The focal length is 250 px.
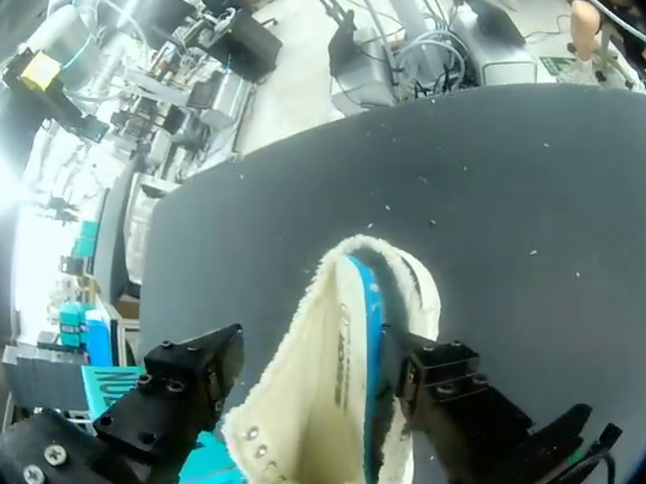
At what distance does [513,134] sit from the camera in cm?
13.3

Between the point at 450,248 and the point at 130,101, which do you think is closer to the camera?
the point at 450,248

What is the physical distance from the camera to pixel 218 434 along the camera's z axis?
239 mm

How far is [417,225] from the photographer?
16.7 centimetres

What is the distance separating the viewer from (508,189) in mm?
133

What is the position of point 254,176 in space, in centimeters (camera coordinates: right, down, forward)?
(-7.8, -7.6, 27.9)

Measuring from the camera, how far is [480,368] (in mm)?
124

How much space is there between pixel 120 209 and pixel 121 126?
2674 mm

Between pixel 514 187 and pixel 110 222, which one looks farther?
pixel 110 222

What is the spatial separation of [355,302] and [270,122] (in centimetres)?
164.2

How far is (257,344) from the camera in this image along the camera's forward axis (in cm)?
22.9

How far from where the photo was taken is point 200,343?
7.9 cm

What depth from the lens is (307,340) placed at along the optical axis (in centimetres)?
13.4

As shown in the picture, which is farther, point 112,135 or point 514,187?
point 112,135

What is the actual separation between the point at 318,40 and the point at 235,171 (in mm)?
1850

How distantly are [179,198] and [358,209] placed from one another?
14.15 inches

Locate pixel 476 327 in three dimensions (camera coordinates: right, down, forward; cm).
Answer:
(9.7, 5.4, 13.2)

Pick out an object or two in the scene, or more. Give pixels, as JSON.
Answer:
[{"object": "shoe", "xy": [314, 405]}]
